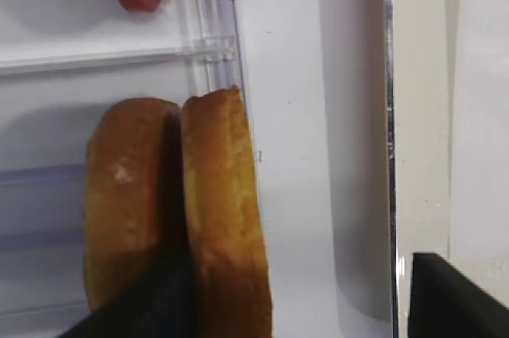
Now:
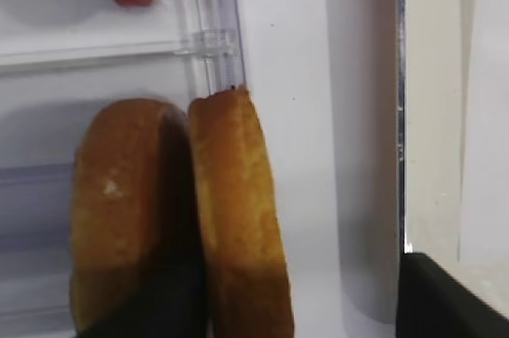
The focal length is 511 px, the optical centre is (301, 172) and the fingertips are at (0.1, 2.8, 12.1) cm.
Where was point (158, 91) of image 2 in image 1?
[160, 94]
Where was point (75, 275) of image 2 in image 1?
[87, 254]
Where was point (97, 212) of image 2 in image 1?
[109, 195]
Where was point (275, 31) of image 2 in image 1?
[272, 39]
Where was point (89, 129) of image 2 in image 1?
[100, 122]
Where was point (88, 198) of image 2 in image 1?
[100, 183]
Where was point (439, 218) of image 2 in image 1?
[429, 217]
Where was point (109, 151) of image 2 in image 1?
[119, 141]
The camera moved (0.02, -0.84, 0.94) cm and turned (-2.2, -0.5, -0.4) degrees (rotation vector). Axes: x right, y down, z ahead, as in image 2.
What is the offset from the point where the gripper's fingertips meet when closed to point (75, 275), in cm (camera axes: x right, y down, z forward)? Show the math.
Same point in image 1: (87, 254)
Lens distortion: small
With the camera's turn undone = (87, 254) rotated by (2.2, 0.5, 0.4) degrees = (93, 232)
Disparity in y = 232 - 275 = -43 px
Pixels from centre = 232 - 172 = 60 px
Depth = (focal length × move down - pixels from centre × move ahead) / disparity = (511 × (-0.84) - 60 × 0.94) / (-43) = (-429.24 - 56.4) / (-43) = -485.64 / (-43) = 11.3 cm
Right of the camera = (x - centre x) × depth / focal length = (75 - 301) × 11.3 / 511 = -5.0 cm
Down from the camera = (y - centre y) × depth / focal length = (275 - 172) × 11.3 / 511 = 2.3 cm
From the fingertips = (right, down, depth) - fingertips = (-5.0, 2.3, 11.3) - (0.1, 2.8, 12.1) = (-5.1, -0.5, -0.8) cm
Would the fingertips close on that exact spot? no
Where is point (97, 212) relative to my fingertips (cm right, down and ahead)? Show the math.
Same point in image 1: (109, 195)
Lens distortion: small
With the camera's turn undone = (109, 195) rotated by (2.2, 0.5, 0.4) degrees = (114, 174)
Disparity in y = 174 - 212 = -38 px
Pixels from centre = 174 - 172 = 2 px
Depth = (focal length × move down - pixels from centre × move ahead) / disparity = (511 × (-0.84) - 2 × 0.94) / (-38) = (-429.24 - 1.88) / (-38) = -431.12 / (-38) = 11.3 cm
Right of the camera = (x - centre x) × depth / focal length = (97 - 301) × 11.3 / 511 = -4.5 cm
Down from the camera = (y - centre y) × depth / focal length = (212 - 172) × 11.3 / 511 = 0.9 cm
From the fingertips = (right, down, depth) - fingertips = (-4.5, 0.9, 11.3) - (0.1, 2.8, 12.1) = (-4.6, -1.9, -0.8) cm
Would the fingertips close on that exact spot? no
